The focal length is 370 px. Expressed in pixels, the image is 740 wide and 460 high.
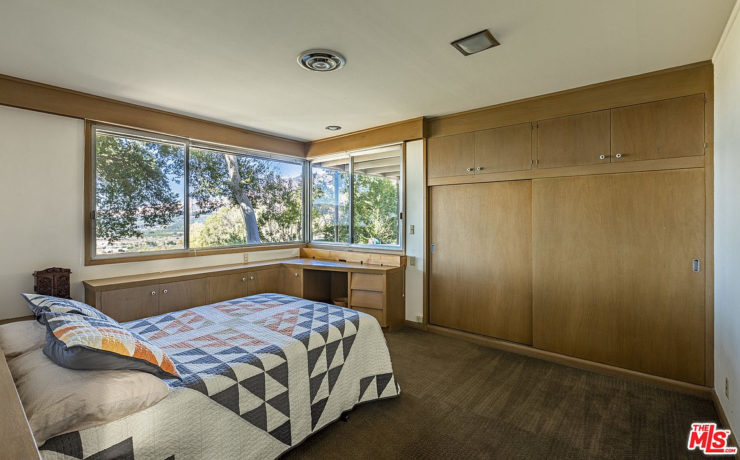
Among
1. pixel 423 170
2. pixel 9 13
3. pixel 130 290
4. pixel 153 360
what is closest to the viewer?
pixel 153 360

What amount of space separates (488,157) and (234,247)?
3304mm

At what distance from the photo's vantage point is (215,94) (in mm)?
3400

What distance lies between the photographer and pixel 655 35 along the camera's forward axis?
7.62 ft

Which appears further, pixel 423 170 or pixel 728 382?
pixel 423 170

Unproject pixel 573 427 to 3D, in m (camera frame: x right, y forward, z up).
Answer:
(1.31, 2.35, -1.27)

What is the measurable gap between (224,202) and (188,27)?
2.74m

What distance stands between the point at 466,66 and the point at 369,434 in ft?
8.75

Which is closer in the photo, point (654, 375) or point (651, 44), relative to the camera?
point (651, 44)

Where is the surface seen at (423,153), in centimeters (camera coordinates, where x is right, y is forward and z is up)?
(63, 430, 90)

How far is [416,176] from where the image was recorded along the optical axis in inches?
174

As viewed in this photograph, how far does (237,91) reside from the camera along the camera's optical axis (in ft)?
10.8

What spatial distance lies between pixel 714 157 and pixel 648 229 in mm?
655

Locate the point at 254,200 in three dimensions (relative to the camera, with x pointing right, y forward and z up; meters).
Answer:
(-1.59, 5.05, 0.41)

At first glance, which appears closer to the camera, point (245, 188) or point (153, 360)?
point (153, 360)

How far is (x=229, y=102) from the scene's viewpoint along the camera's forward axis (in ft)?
11.9

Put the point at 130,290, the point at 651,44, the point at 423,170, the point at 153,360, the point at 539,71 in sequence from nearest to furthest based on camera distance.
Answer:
the point at 153,360
the point at 651,44
the point at 539,71
the point at 130,290
the point at 423,170

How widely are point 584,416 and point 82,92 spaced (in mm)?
4862

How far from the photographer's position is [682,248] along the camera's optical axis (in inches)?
111

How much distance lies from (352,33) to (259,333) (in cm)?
198

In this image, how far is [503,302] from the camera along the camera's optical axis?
3770 millimetres

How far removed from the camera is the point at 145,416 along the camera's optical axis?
4.89 feet

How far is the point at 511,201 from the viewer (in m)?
3.71
